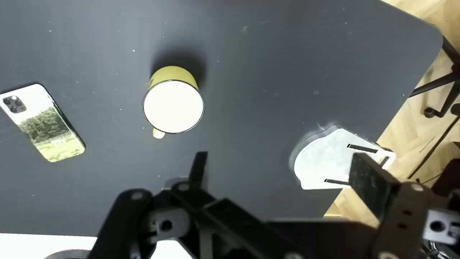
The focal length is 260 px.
**I'd like the distance from the camera to the mug. Use cm.**
~41.3 centimetres.

**Could you tell me whether the mug would fit into a gap 5 centimetres wide?**
Nope.

**How far is the phone from where the picture was taken in cm?**
~47.1 centimetres.

**From this vantage point, how far off is the silver metal plate in cm?**
~64.7 centimetres.

